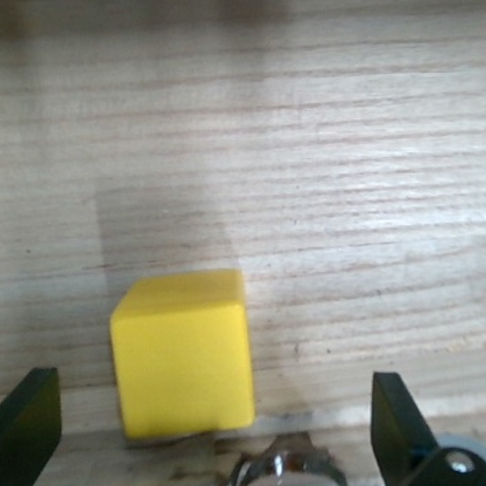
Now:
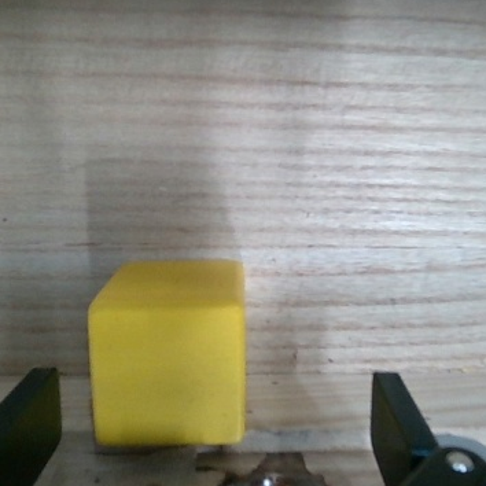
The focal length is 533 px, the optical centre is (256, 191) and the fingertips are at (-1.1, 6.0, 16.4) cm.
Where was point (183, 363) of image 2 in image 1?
[195, 360]
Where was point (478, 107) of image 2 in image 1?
[435, 114]
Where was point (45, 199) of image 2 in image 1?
[63, 230]
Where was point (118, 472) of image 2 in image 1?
[148, 461]
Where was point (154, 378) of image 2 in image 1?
[171, 375]
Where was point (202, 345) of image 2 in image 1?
[210, 343]
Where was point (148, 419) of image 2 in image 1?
[170, 412]
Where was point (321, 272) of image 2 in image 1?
[312, 272]
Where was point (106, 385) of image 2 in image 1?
[130, 387]
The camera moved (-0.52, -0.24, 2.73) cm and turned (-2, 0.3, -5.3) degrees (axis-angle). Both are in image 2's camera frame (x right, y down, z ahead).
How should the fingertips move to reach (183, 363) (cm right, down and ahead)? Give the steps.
In image 1: (195, 360)
Lens distortion: small
Without the rotation = (195, 360) rotated by (2, -0.3, 5.3) degrees = (178, 333)
Disparity in y = 333 - 363 = -30 px
Pixels from centre = 333 - 191 = 142 px
Depth = (focal length * move down - pixels from centre * move ahead) / disparity = (533 * (-0.24) - 142 * 2.73) / (-30) = (-127.92 - 387.66) / (-30) = -515.58 / (-30) = 17.2 cm
Right of the camera = (x - centre x) * depth / focal length = (183 - 256) * 17.2 / 533 = -2.4 cm
Down from the camera = (y - centre y) * depth / focal length = (363 - 191) * 17.2 / 533 = 5.6 cm
From the fingertips = (right, down, depth) - fingertips = (-2.4, 5.6, 17.2) - (-1.1, 6.0, 16.4) = (-1.3, -0.4, 0.8) cm
Would closing now pinch that exact spot? maybe
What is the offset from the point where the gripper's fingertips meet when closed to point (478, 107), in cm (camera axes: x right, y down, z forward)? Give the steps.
In image 1: (435, 114)
Lens distortion: small
Without the rotation = (435, 114) rotated by (2, -0.3, 5.3) degrees = (440, 112)
Disparity in x = 440 - 478 = -38 px
Pixels from centre = 440 - 256 = 184 px
Depth = (focal length * move right - pixels from centre * move ahead) / disparity = (533 * (-0.52) - 184 * 2.73) / (-38) = (-277.16 - 502.32) / (-38) = -779.48 / (-38) = 20.5 cm
Right of the camera = (x - centre x) * depth / focal length = (478 - 256) * 20.5 / 533 = 8.5 cm
Down from the camera = (y - centre y) * depth / focal length = (107 - 191) * 20.5 / 533 = -3.2 cm
From the fingertips = (right, down, depth) - fingertips = (8.5, -3.2, 20.5) - (-1.1, 6.0, 16.4) = (9.6, -9.2, 4.1) cm
Would closing now pinch that exact spot? no
